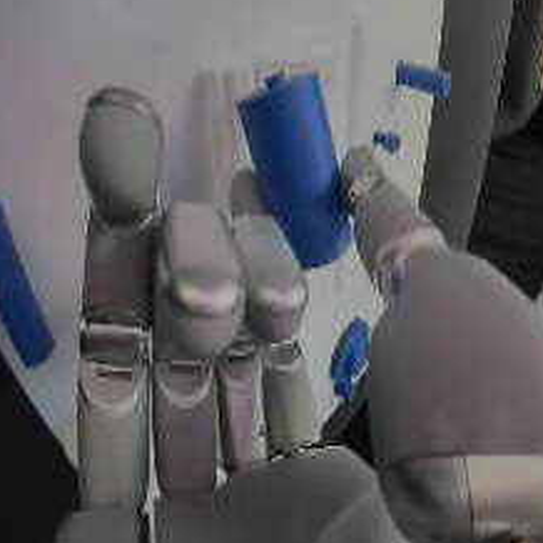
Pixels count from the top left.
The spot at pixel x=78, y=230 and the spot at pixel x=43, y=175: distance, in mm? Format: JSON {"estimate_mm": 23}
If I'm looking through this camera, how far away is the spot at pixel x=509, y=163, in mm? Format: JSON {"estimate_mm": 1950}
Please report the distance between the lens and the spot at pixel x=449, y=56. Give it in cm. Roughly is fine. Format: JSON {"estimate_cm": 31}
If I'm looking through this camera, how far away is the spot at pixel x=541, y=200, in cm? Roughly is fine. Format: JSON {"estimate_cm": 161}
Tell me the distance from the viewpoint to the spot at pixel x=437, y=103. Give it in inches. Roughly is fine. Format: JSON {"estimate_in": 13}
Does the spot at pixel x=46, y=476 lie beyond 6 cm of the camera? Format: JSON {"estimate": true}
